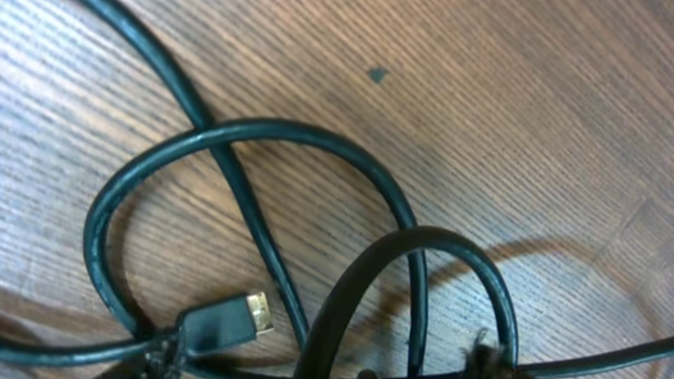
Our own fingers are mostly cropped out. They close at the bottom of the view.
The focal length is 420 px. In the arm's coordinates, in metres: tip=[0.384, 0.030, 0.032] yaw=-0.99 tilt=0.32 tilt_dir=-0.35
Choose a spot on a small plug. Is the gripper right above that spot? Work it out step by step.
Small plug: pixel (228, 327)
Going straight down, the gripper lands at: (292, 287)
Gap right in the picture ≈ -0.021 m
Gap up in the picture ≈ -0.009 m
Picture right, in the arm's axes = (cos(yaw), sin(yaw)) = (cos(-0.99), sin(-0.99)) = (0.549, -0.836)
Picture up, in the arm's axes = (-sin(yaw), cos(yaw)) = (0.836, 0.549)
Move = gap right × picture right + gap up × picture up = -0.021 × (0.549, -0.836) + (-0.009) × (0.836, 0.549) = (-0.019, 0.013) m
New position = tip + move = (0.384, 0.030) + (-0.019, 0.013) = (0.365, 0.043) m
Length of the move = √((-0.019)² + 0.013²) = 0.023 m
Lined up (within 0.02 m)? 0.023 ≥ 0.02, so no
